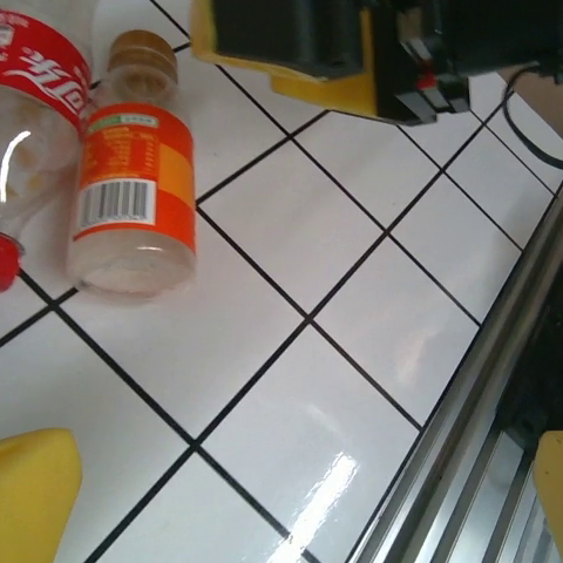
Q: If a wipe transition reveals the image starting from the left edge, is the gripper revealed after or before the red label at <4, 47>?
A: after
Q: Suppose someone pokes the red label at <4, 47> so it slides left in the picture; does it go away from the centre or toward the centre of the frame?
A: away from the centre
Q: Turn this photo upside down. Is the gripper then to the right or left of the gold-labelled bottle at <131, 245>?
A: left
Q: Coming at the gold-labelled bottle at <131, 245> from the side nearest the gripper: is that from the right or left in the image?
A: right
